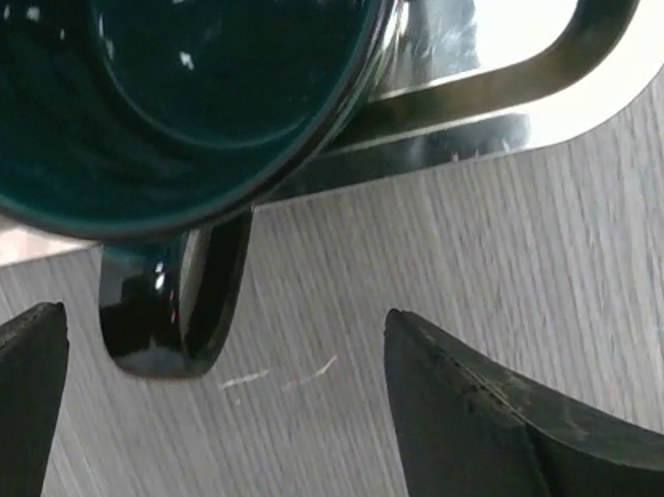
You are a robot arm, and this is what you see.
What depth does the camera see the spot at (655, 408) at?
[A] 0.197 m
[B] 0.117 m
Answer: A
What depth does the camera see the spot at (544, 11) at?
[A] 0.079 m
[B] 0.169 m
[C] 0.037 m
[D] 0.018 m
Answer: B
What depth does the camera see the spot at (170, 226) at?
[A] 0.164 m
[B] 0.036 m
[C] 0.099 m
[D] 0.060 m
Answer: C
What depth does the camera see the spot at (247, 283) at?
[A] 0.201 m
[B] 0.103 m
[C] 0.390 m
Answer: A
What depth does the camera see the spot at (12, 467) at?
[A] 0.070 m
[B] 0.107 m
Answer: B
